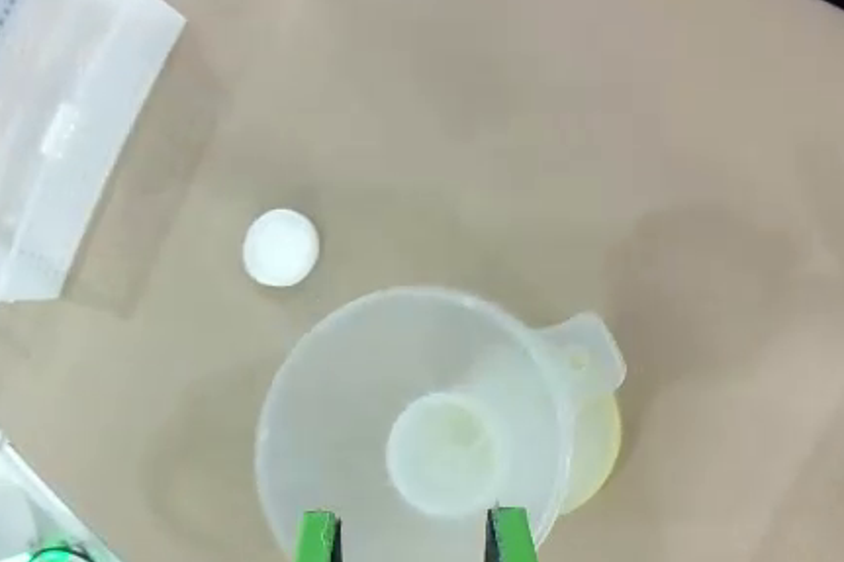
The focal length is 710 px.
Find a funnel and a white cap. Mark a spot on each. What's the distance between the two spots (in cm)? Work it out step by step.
Funnel: pixel (423, 412), depth ≈ 26.1 cm
White cap: pixel (279, 245), depth ≈ 47.4 cm
Offset across the image ≈ 13.3 cm
Depth offset = 47.4 - 26.1 = 21.3 cm
Straight-line distance = √(offset across the image² + depth offset²) = √(13.3² + 21.3²) = 25.1 cm
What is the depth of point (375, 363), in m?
0.24
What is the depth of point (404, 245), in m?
0.45
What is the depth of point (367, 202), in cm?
45.9
